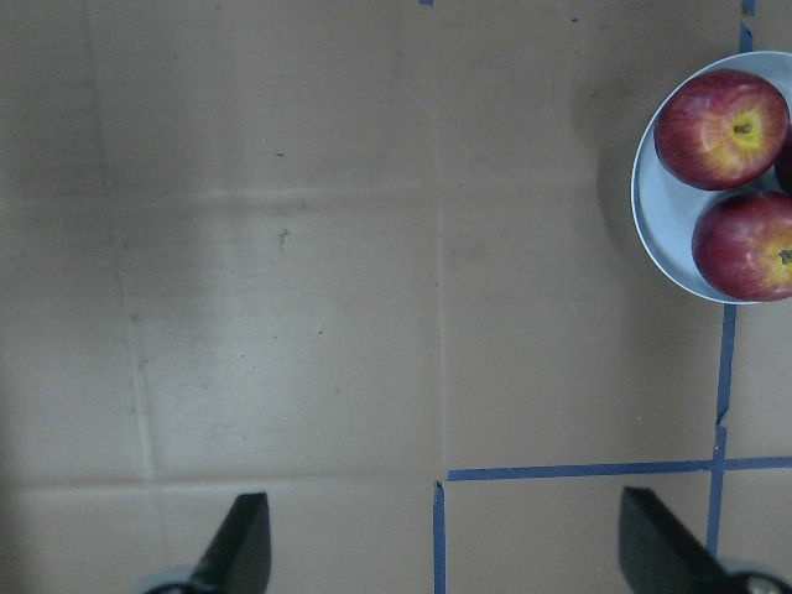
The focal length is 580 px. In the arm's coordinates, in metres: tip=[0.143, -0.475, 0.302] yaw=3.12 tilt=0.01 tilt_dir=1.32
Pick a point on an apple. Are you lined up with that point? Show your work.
Apple: pixel (722, 126)
Going straight down, the gripper lands at: (415, 324)
Error right in the image ≈ 0.195 m
Error up in the image ≈ 0.136 m
Image right, in the arm's axes = (cos(yaw), sin(yaw)) = (cos(3.12), sin(3.12)) = (-1.000, 0.022)
Image up, in the arm's axes = (-sin(yaw), cos(yaw)) = (-0.022, -1.000)
Move = error right * image right + error up * image up = 0.195 * (-1.000, 0.022) + 0.136 * (-0.022, -1.000) = (-0.198, -0.132) m
Target = tip + move = (0.143, -0.475) + (-0.198, -0.132) = (-0.055, -0.607) m
Length of the move = sqrt((-0.198)^2 + (-0.132)^2) = 0.238 m
Lined up (within 0.02 m)? 0.238 >= 0.02, so no
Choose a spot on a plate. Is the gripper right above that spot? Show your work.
Plate: pixel (666, 207)
Going straight down, the gripper lands at: (415, 324)
Error right in the image ≈ 0.191 m
Error up in the image ≈ 0.088 m
Image right, in the arm's axes = (cos(yaw), sin(yaw)) = (cos(3.12), sin(3.12)) = (-1.000, 0.022)
Image up, in the arm's axes = (-sin(yaw), cos(yaw)) = (-0.022, -1.000)
Move = error right * image right + error up * image up = 0.191 * (-1.000, 0.022) + 0.088 * (-0.022, -1.000) = (-0.193, -0.084) m
Target = tip + move = (0.143, -0.475) + (-0.193, -0.084) = (-0.050, -0.559) m
Length of the move = sqrt((-0.193)^2 + (-0.084)^2) = 0.210 m
Lined up (within 0.02 m)? 0.210 >= 0.02, so no
